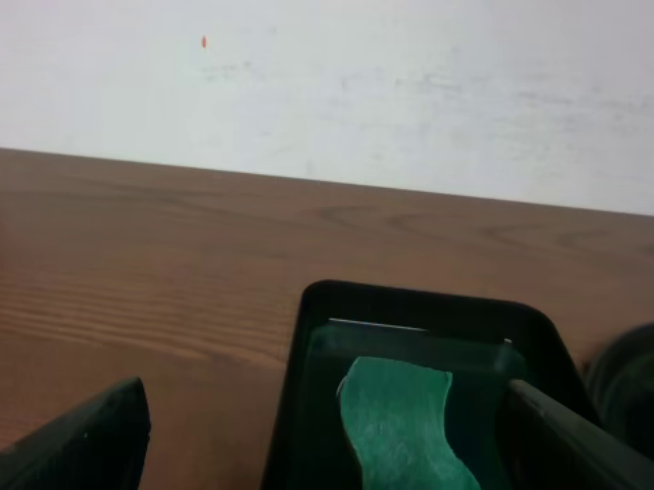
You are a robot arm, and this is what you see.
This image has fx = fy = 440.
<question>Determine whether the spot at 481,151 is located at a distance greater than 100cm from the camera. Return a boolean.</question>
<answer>False</answer>
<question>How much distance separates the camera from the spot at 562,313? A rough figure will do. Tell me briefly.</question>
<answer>About 41cm.</answer>
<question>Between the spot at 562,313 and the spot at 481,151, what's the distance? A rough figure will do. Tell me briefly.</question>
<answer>Around 26cm.</answer>
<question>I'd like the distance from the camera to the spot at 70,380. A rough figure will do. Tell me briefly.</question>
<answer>I'd estimate 30cm.</answer>
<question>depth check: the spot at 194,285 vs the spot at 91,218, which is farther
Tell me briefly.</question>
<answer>The spot at 91,218 is the farther one.</answer>
